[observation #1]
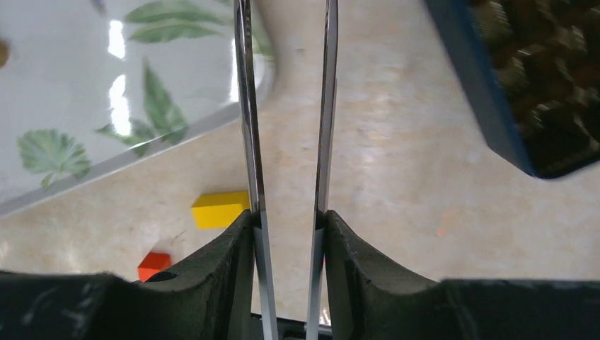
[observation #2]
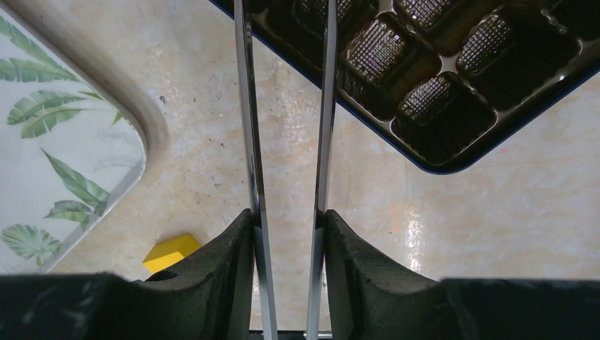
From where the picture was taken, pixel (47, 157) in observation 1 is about 0.294m away.
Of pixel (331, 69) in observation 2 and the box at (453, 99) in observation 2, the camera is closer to pixel (331, 69) in observation 2.
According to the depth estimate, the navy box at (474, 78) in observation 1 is 0.213m from the camera.
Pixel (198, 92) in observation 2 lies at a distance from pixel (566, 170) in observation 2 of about 0.280m.
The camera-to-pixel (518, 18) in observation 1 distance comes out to 0.212m.
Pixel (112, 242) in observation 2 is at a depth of 0.329m.
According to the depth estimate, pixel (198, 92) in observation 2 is 0.226m from the camera.
